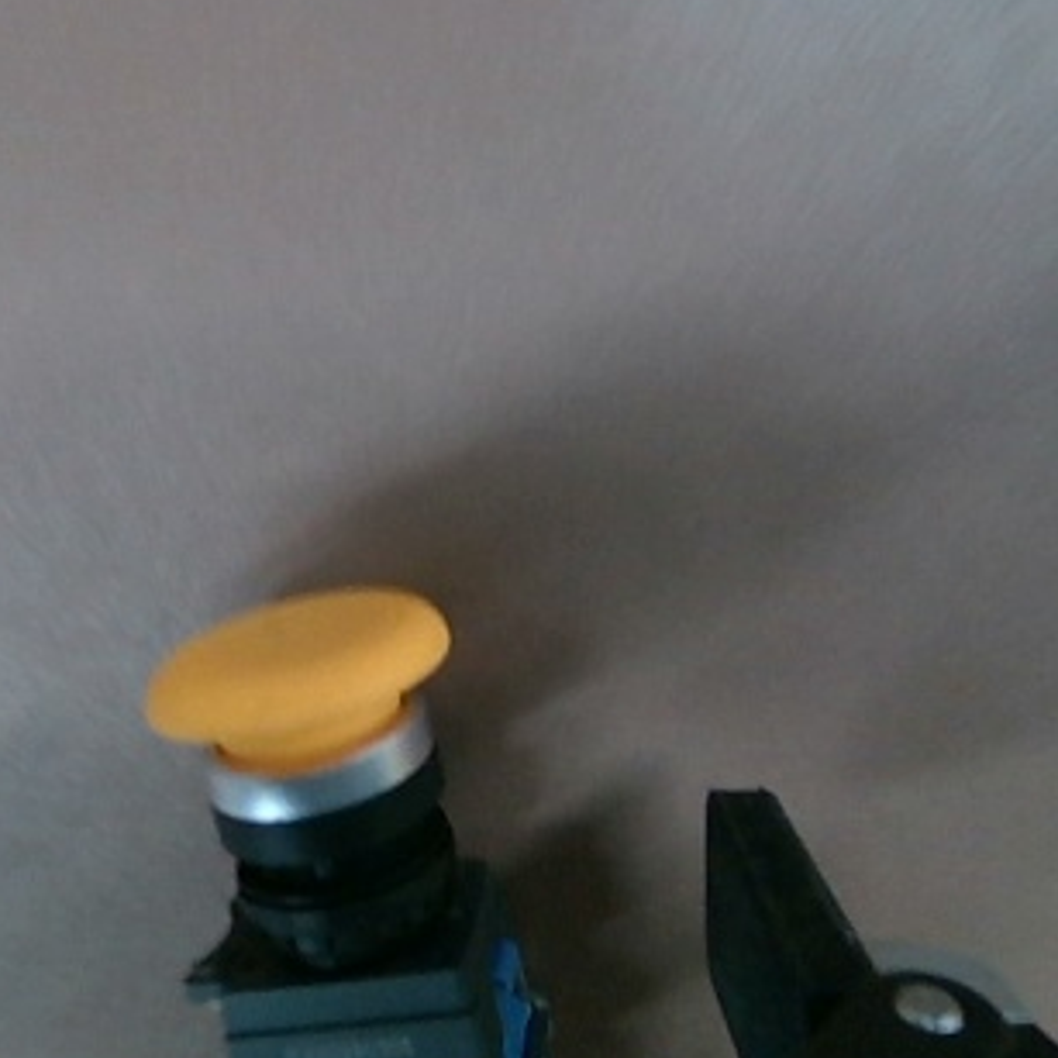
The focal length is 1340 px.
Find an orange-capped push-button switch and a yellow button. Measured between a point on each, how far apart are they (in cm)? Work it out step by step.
Orange-capped push-button switch: at (329, 870), depth ≈ 16.2 cm
Yellow button: at (298, 673), depth ≈ 16.4 cm
Gap across the image ≈ 2.4 cm
Depth gap = 16.4 - 16.2 = 0.2 cm
Total distance = √(gap across the image² + depth gap²) = √(2.4² + 0.2²) = 2.4 cm
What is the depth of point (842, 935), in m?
0.117
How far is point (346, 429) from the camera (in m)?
0.185
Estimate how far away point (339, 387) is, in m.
0.185
